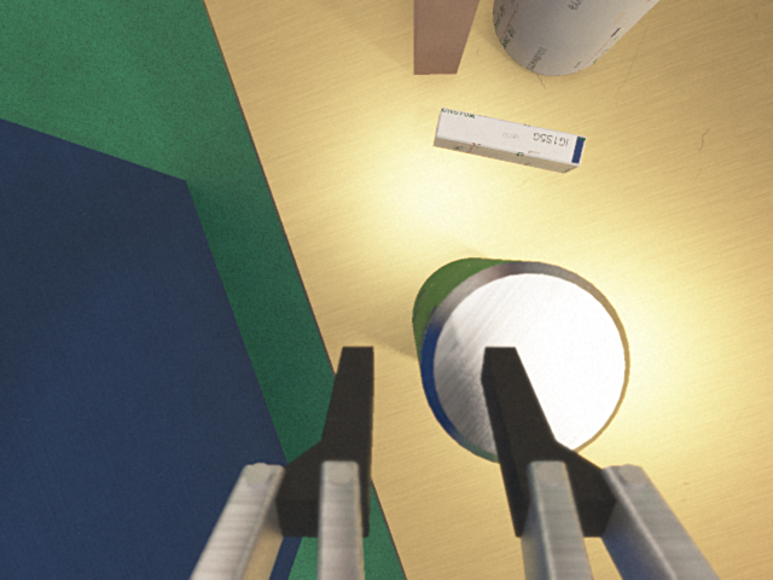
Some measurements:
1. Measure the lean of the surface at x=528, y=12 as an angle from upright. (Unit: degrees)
0
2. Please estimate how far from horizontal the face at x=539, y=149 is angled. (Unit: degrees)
1
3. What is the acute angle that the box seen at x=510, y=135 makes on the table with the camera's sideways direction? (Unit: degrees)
12
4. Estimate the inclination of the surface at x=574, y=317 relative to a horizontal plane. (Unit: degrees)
0
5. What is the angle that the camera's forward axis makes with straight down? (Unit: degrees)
5
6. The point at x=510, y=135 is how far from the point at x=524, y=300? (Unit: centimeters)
12.2
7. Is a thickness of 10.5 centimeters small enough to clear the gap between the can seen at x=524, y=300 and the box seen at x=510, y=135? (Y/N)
N
